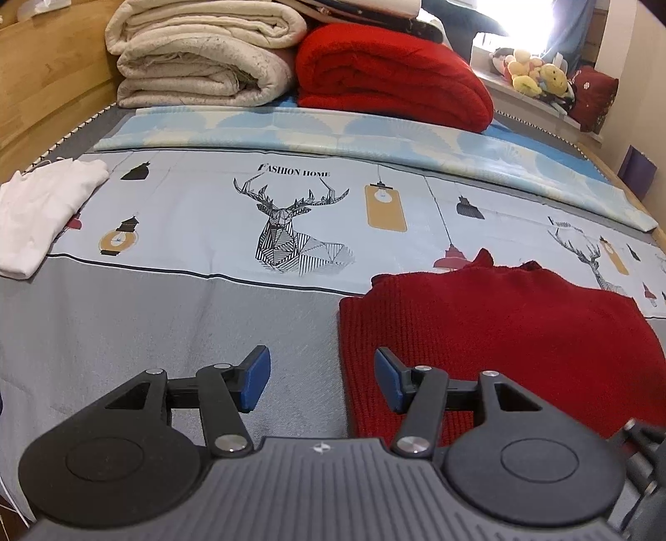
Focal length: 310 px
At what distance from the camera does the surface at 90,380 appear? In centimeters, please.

Approximately 24 cm.

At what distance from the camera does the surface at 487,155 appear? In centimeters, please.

Approximately 70 cm.

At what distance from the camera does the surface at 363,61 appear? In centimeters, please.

Approximately 63 cm.

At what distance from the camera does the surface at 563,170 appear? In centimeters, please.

Approximately 77 cm.

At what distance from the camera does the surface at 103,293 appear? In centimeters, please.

Approximately 31 cm.

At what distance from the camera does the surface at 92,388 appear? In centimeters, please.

Approximately 24 cm.

